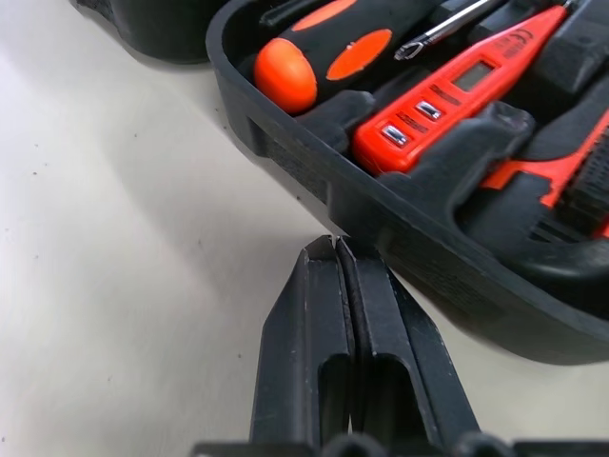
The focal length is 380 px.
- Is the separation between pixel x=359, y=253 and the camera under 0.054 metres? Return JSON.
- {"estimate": false}
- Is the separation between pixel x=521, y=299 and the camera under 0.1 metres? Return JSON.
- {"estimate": true}
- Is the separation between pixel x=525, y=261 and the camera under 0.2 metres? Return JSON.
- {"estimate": true}
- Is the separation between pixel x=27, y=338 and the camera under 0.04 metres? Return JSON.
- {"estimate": false}
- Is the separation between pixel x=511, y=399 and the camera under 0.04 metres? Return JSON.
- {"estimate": false}
